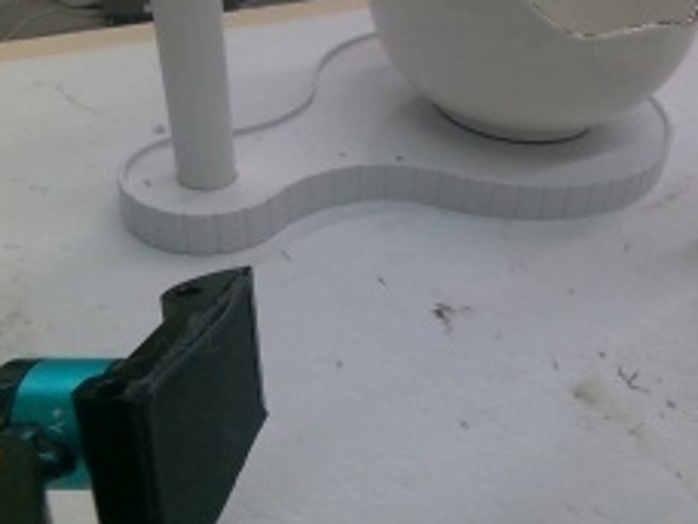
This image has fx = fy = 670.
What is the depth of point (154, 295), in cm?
20.5
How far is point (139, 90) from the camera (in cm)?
30.3
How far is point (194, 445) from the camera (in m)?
0.08
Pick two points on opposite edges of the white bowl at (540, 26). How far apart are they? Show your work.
True span ≈ 11.7 cm
Edge pixels: (381, 38), (690, 38)
Apparent span = 690 - 381 = 309 px
